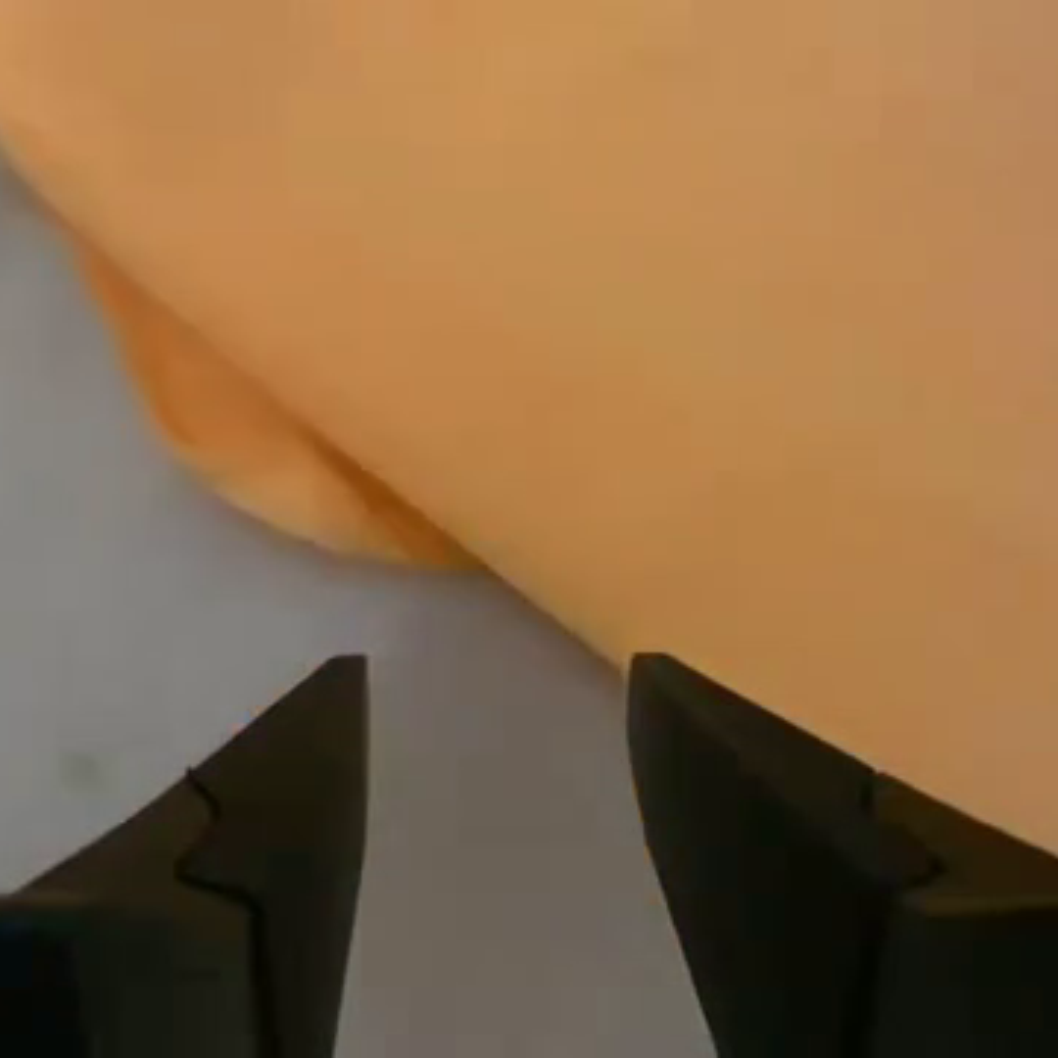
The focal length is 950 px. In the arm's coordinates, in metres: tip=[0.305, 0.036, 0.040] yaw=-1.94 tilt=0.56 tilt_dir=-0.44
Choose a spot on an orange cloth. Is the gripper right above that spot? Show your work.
Orange cloth: pixel (809, 307)
Spot straight below the gripper: (468, 715)
Gap right in the picture ≈ 0.061 m
Gap up in the picture ≈ 0.070 m
Picture right, in the arm's axes = (cos(yaw), sin(yaw)) = (cos(-1.94), sin(-1.94)) = (-0.361, -0.933)
Picture up, in the arm's axes = (-sin(yaw), cos(yaw)) = (0.933, -0.361)
Move = gap right × picture right + gap up × picture up = 0.061 × (-0.361, -0.933) + 0.070 × (0.933, -0.361) = (0.043, -0.082) m
Goal = tip + move = (0.305, 0.036) + (0.043, -0.082) = (0.348, -0.046) m
Distance to move = √(0.043² + (-0.082)²) = 0.093 m
Lined up (within 0.02 m)? 0.093 ≥ 0.02, so no
